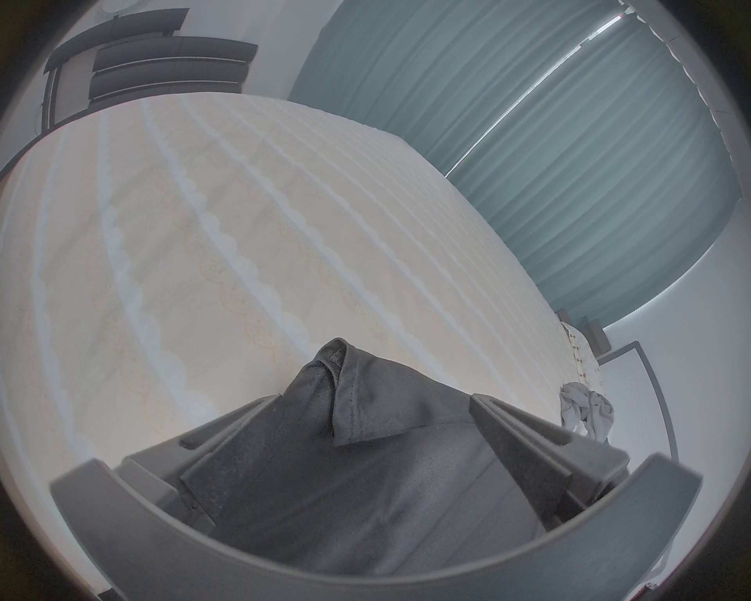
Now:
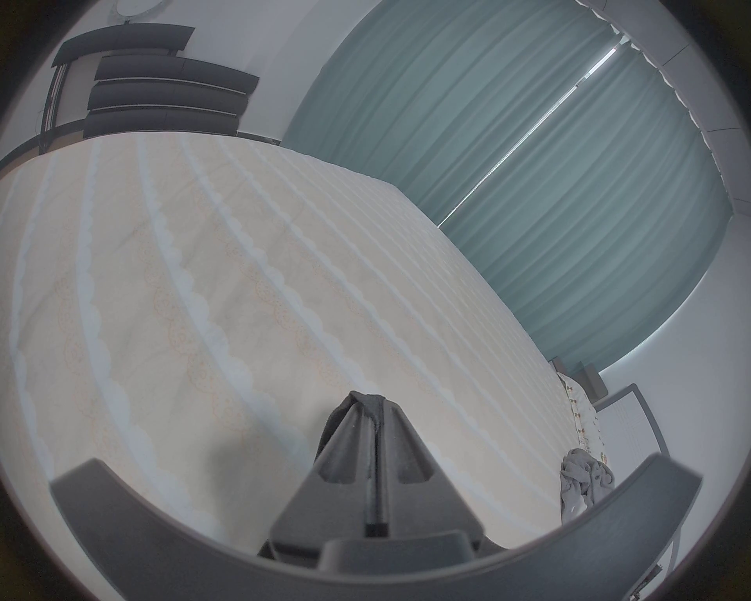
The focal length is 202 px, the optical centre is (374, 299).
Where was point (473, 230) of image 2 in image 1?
[479, 180]
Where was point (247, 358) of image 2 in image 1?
[301, 209]
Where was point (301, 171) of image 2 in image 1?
[317, 120]
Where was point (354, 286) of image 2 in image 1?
[369, 191]
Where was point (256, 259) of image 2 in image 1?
[299, 165]
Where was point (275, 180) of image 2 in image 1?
[299, 125]
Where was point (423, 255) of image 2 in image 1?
[426, 189]
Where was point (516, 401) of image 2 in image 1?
[511, 311]
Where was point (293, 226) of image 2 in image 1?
[320, 152]
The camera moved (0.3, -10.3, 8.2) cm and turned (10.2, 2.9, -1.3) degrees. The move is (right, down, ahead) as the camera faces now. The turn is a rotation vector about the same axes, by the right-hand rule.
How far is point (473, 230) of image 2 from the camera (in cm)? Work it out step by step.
Match in image 1: (479, 180)
Lens distortion: too large to triangulate
Estimated depth ≈ 115.5 cm
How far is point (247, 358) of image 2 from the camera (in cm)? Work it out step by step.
Match in image 1: (301, 209)
Lens distortion: too large to triangulate
Estimated depth ≈ 12.3 cm
